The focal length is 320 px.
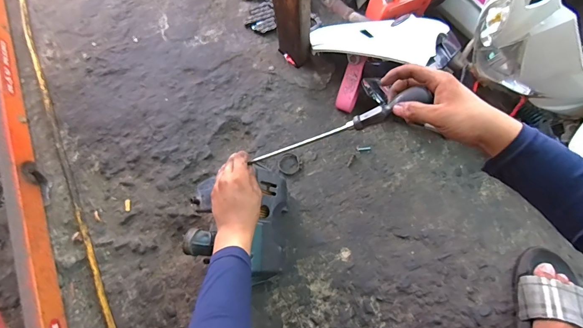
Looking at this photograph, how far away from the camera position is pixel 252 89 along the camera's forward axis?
76.6 cm

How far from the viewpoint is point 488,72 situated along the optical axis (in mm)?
680

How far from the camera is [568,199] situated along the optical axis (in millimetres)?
375

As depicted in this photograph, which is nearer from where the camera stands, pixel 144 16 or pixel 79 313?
pixel 79 313

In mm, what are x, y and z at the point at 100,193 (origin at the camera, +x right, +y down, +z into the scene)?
(-419, 64, 705)

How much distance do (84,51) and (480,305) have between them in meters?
1.05

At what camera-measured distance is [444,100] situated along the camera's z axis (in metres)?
0.39

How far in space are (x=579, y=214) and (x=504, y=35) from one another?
0.32 meters

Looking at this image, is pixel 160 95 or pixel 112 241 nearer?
pixel 112 241

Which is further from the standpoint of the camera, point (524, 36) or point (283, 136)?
point (283, 136)

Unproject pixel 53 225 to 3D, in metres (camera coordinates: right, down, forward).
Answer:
(-0.498, 0.128, 0.672)

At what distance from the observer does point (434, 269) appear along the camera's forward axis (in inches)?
24.96

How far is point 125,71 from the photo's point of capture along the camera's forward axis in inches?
30.91

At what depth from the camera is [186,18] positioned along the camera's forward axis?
2.707 feet

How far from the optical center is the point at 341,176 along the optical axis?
0.70m

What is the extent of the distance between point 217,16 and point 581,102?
80.5 centimetres

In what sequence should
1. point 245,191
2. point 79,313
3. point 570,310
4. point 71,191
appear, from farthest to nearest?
point 71,191, point 79,313, point 570,310, point 245,191

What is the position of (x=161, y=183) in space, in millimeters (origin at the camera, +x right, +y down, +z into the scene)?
(-285, 42, 705)

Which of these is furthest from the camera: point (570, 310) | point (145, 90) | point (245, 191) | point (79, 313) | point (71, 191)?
point (145, 90)

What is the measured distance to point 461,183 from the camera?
68.2 centimetres

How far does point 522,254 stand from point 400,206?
0.24 meters

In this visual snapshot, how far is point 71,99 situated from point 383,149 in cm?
74.9

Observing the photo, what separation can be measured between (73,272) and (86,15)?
2.094 ft
